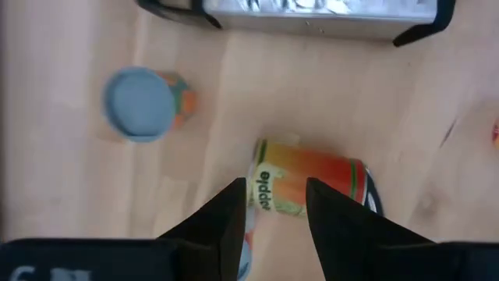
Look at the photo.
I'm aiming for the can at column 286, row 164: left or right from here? Right
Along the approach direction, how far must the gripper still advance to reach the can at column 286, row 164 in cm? Approx. 9.6 centimetres
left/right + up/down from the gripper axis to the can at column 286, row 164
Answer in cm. 1.8 centimetres to the right / 3.3 centimetres down
